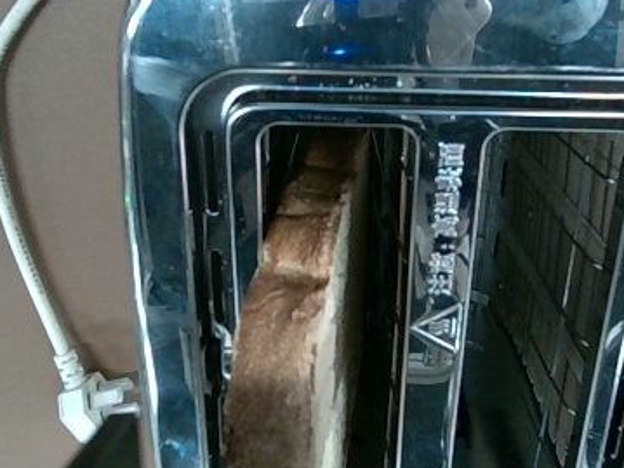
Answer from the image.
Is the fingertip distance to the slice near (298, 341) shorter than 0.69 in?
nope

